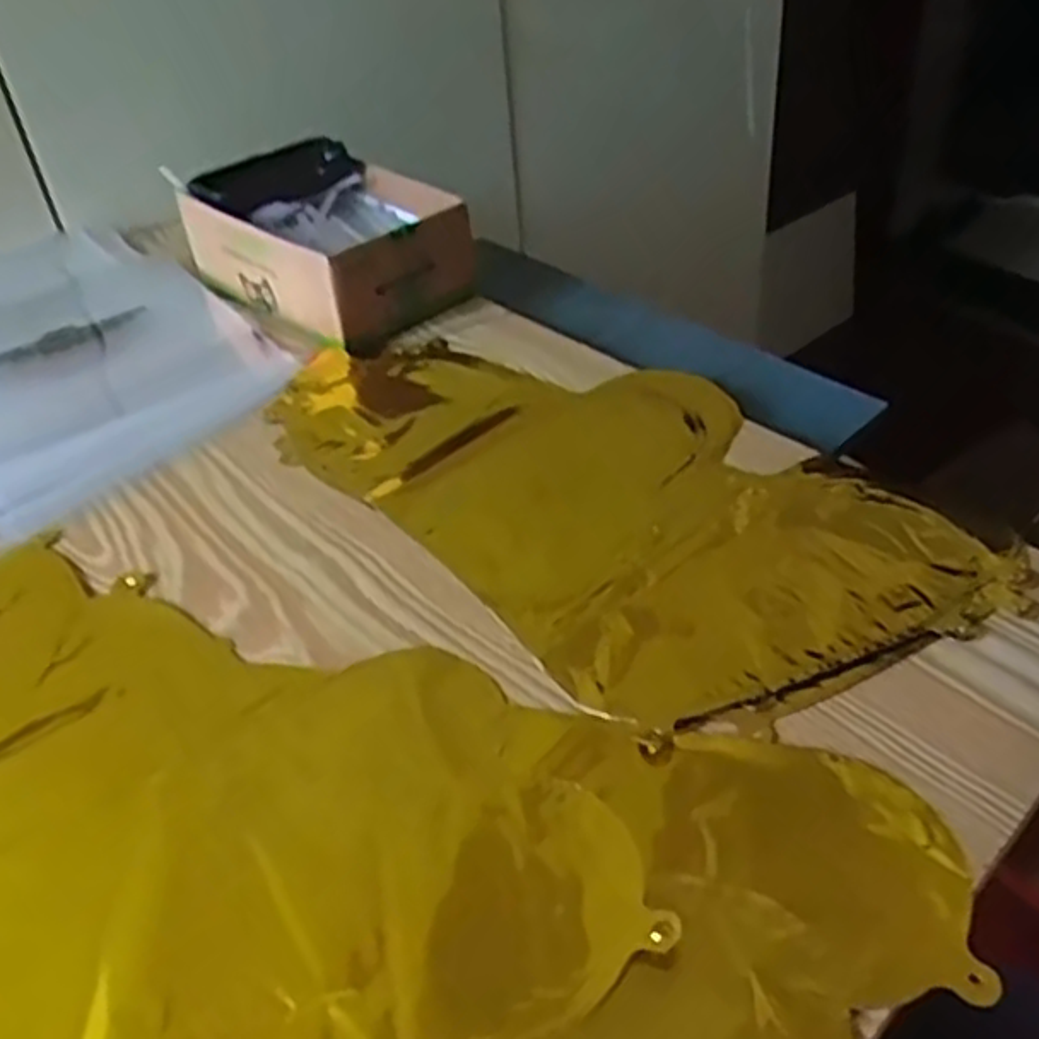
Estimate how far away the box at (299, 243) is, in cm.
72.7
